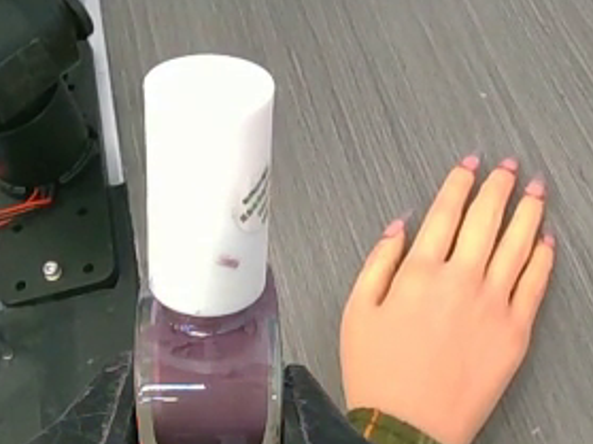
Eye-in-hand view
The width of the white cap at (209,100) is 1.5cm.
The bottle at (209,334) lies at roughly 11.1cm from the camera.
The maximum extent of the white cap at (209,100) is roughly 3.3cm.
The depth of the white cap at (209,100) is 9.4cm.
